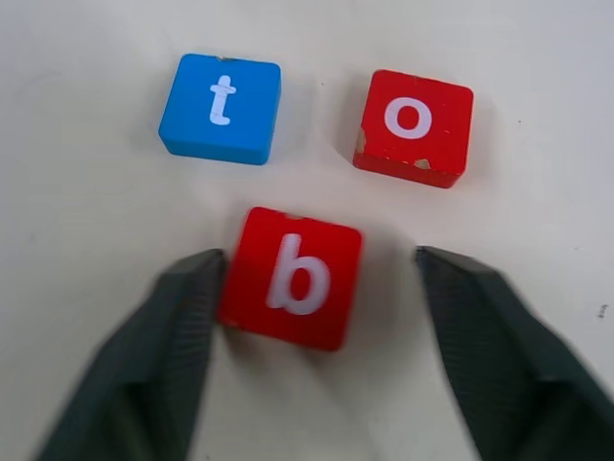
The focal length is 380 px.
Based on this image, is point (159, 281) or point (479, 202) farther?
point (479, 202)

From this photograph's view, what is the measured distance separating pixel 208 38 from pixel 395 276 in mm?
102

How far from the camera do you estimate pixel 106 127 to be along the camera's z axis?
4.80 inches

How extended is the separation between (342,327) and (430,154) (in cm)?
5.4

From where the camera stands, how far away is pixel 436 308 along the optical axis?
3.51 inches

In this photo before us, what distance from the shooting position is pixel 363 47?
132mm

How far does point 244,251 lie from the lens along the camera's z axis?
0.325ft

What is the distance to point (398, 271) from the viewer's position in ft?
0.35

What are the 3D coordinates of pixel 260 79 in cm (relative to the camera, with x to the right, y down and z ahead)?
(-1.2, -4.6, 11.4)

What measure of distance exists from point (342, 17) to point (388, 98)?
4.6 centimetres

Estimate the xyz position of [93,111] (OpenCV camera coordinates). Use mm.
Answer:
(-69, -39, 124)

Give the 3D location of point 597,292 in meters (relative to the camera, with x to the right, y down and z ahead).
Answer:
(0.083, 0.018, 0.105)

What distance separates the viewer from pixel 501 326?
6.7 cm

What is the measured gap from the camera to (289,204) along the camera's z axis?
112mm

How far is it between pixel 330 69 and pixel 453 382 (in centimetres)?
10.2

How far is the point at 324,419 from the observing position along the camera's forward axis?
9.5cm

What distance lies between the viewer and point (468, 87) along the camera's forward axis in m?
0.13

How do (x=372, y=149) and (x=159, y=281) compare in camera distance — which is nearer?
(x=159, y=281)

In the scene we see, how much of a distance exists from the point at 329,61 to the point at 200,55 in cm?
4.3
